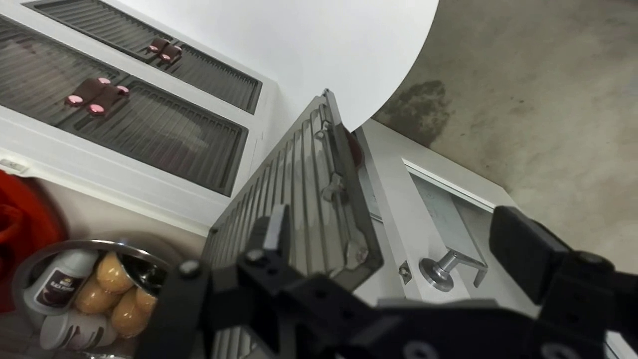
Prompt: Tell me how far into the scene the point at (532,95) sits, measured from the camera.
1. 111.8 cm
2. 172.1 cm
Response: 2

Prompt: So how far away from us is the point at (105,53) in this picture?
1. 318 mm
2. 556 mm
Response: 2

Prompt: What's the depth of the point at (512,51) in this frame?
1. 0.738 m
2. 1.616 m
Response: 2

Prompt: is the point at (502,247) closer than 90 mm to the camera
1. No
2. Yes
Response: 1

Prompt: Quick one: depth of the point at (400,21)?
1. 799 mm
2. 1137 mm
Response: 1

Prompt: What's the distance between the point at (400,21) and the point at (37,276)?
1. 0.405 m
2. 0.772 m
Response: 2

